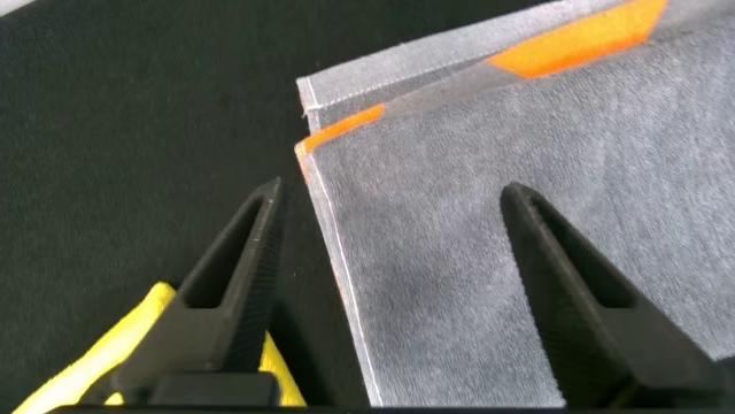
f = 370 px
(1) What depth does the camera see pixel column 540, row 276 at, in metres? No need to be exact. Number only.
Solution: 0.10
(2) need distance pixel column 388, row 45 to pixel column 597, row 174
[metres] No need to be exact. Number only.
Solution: 0.13
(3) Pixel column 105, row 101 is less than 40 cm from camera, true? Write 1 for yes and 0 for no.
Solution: 1
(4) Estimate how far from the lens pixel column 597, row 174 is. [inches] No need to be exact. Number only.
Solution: 8
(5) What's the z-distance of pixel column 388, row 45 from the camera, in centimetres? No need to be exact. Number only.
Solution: 21
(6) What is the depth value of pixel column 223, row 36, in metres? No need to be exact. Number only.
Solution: 0.21
